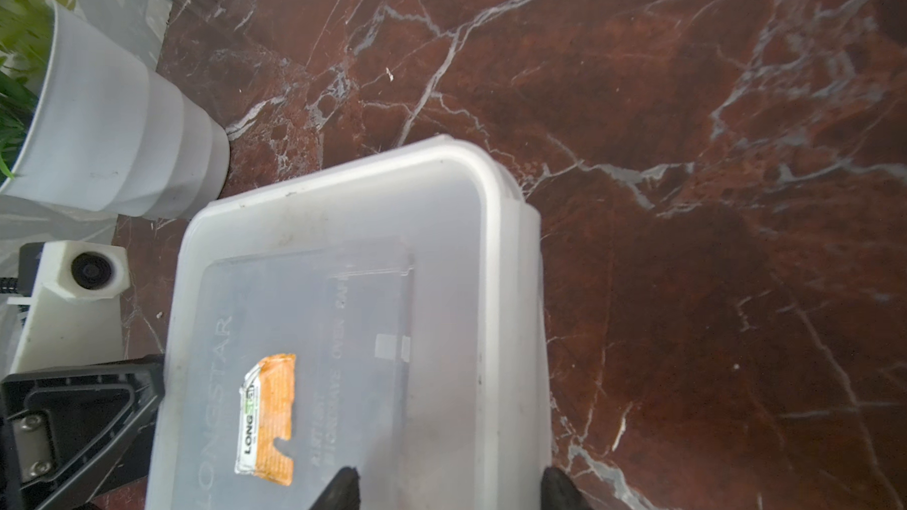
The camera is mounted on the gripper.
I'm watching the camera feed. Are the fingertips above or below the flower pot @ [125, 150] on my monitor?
below
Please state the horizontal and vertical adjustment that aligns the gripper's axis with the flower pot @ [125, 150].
left: 9.0 in and up: 2.5 in
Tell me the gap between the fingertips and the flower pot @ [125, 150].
11.9 in
